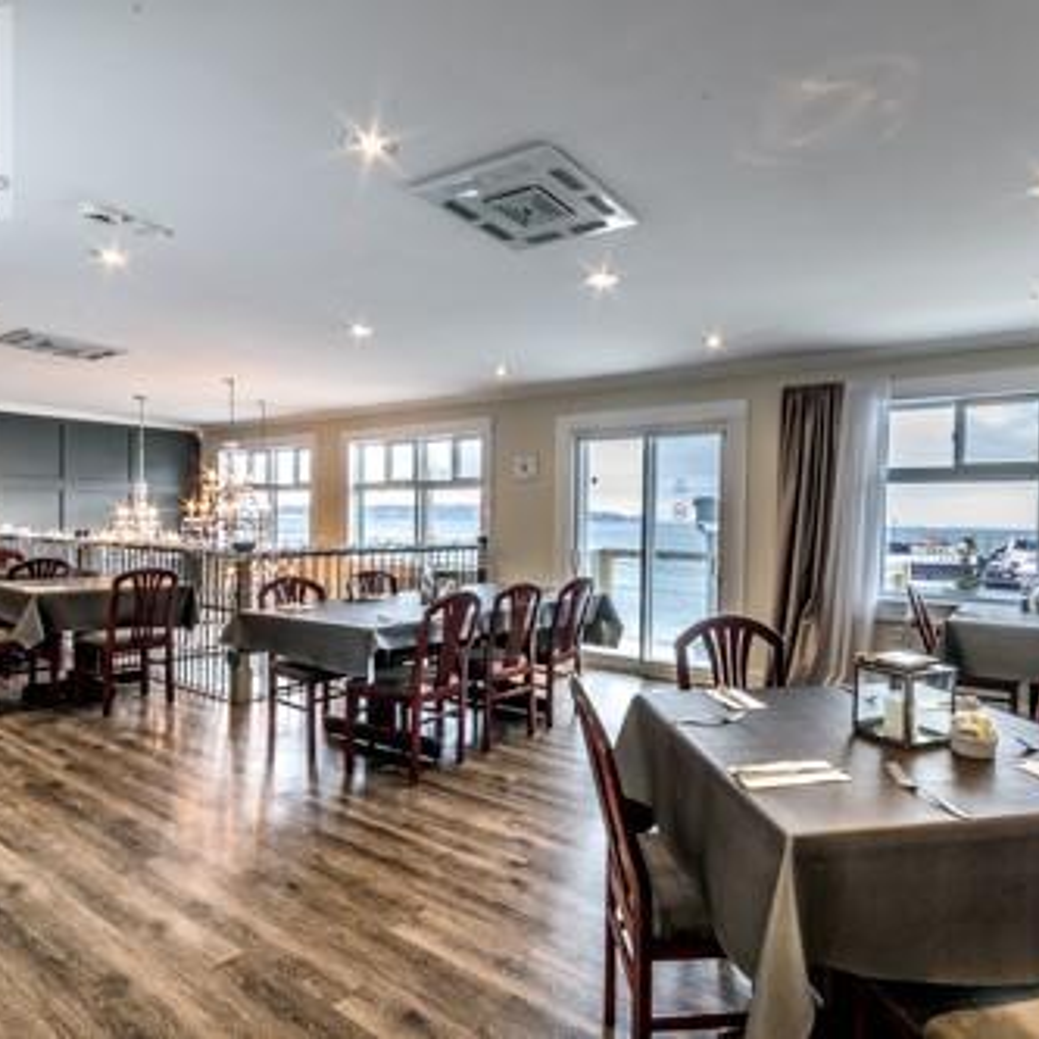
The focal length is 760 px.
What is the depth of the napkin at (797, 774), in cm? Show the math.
Edges: (733, 779), (842, 769)
Real size: about 24.7 cm
Apparent size = sqrt((842 - 733)^2 + (779 - 769)^2) = 109 px
Distance from the camera = focal length * real size / apparent size = 760 * 24.7 / 109 = 172.2 cm
